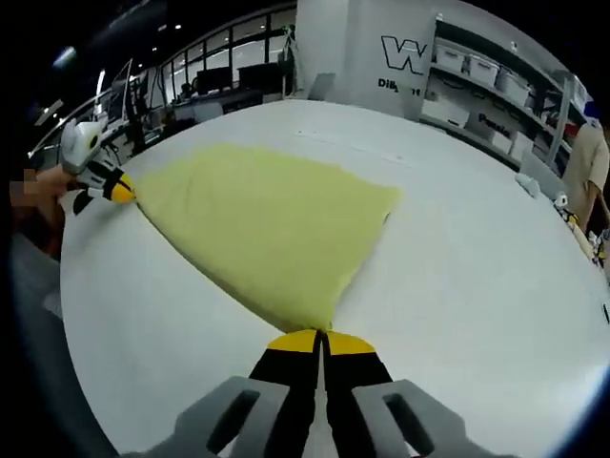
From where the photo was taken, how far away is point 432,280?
0.16m

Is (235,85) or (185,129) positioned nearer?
(185,129)

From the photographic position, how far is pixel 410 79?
1592mm

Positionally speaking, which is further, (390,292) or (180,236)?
(180,236)

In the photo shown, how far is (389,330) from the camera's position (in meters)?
0.13

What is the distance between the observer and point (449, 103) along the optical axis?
4.298 ft

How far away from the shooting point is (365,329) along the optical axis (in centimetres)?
13.0

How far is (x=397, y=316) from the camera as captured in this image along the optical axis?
0.14 metres

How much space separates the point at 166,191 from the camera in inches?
9.41

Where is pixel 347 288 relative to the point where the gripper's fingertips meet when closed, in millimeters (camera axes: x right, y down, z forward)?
(14, -16, 26)

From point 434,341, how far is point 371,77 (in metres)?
2.67

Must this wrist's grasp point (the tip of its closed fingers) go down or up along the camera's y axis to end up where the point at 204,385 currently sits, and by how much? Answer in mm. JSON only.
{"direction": "down", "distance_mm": 41}

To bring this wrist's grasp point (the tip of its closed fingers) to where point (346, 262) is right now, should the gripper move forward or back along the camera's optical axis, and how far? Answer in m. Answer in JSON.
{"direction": "forward", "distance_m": 0.035}

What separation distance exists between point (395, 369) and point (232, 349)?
111 millimetres

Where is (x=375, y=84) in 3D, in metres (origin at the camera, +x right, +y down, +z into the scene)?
(0.714, -1.855, 1.815)

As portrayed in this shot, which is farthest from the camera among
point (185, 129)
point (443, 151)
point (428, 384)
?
point (185, 129)

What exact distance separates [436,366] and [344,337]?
0.09 meters

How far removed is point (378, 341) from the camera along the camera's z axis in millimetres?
123

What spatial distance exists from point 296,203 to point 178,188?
0.613ft

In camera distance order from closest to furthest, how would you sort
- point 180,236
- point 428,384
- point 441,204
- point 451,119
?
point 428,384, point 180,236, point 441,204, point 451,119

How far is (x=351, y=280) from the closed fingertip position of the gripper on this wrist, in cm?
4.2

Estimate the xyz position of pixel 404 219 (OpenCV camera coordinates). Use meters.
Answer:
(0.103, -0.022, 0.216)

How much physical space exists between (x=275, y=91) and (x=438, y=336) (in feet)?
8.95

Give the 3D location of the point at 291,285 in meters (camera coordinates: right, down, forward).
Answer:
(-0.018, 0.035, 0.145)

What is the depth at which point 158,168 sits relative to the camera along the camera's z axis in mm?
316

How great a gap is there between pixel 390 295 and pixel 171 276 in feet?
0.63

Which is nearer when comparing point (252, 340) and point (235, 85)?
point (252, 340)
